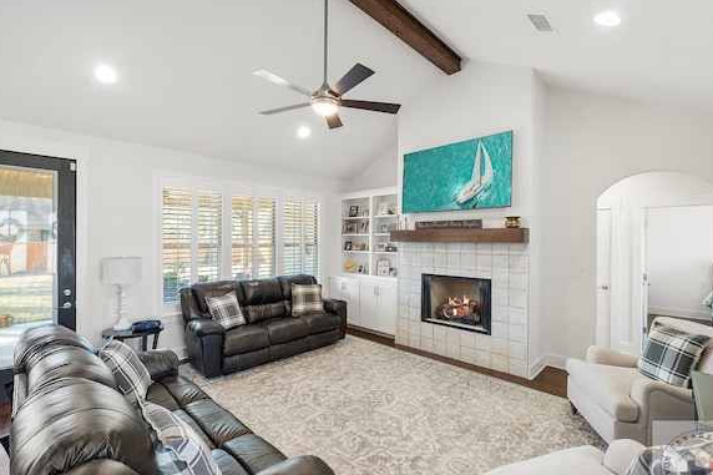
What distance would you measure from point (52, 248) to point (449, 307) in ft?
15.3

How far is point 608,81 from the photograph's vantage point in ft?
11.3

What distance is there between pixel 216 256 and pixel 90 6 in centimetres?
307

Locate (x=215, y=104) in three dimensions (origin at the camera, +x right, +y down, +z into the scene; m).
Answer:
(-1.62, -1.52, 3.98)

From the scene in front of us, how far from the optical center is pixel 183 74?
3.46 metres

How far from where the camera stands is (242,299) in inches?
182

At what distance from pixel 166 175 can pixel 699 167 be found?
5842 millimetres

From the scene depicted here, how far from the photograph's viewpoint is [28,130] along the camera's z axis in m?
3.41

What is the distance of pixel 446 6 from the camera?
122 inches

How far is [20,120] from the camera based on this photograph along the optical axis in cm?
334

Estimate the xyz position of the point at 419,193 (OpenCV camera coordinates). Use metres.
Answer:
(0.86, -0.60, 4.82)

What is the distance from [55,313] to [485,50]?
5.36 meters

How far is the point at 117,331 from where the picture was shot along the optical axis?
3.71m

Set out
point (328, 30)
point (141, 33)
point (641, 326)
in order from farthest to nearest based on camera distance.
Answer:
point (641, 326) > point (328, 30) > point (141, 33)

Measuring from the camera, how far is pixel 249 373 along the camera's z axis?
3908mm

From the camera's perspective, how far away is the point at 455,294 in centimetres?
492

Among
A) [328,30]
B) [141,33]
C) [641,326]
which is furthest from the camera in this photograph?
[641,326]

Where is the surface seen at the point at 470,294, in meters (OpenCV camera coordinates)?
(1.56, 0.79, 4.78)

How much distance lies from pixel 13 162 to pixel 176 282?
79.5 inches

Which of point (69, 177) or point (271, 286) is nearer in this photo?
point (69, 177)

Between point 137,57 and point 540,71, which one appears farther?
point 540,71

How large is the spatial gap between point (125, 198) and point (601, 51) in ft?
16.3

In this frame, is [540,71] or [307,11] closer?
[307,11]
